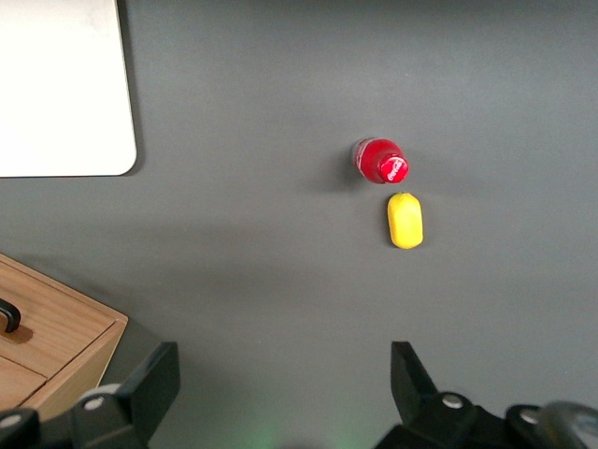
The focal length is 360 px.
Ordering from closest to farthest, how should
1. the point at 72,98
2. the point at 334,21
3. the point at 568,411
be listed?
the point at 568,411, the point at 334,21, the point at 72,98

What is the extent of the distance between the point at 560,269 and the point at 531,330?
0.355 feet

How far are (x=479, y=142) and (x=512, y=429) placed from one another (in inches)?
19.28

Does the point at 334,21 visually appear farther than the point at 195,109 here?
No

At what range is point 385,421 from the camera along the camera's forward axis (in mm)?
626

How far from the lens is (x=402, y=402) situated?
0.120m

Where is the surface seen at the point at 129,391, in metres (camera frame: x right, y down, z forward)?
(-0.052, 0.049, 0.106)

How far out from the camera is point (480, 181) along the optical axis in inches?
20.37

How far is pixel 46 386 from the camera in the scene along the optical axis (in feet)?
1.400

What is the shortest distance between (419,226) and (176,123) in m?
0.371

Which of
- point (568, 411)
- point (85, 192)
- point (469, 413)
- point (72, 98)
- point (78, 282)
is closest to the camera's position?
point (469, 413)

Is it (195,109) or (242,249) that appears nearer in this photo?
(195,109)

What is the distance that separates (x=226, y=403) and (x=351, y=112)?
52.6 cm

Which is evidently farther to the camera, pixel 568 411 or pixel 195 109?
pixel 195 109

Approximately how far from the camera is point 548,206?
0.523 meters

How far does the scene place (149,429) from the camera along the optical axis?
11.3 cm

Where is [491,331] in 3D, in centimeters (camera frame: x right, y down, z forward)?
(30.4, 17.2, 57.6)

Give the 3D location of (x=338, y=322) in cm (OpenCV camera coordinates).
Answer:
(5.7, 15.7, 58.1)

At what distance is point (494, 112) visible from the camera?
1.619ft

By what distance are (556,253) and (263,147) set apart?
18.42 inches

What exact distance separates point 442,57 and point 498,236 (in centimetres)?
27.0

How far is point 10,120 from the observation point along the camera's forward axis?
0.515 m

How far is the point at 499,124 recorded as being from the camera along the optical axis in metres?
0.497
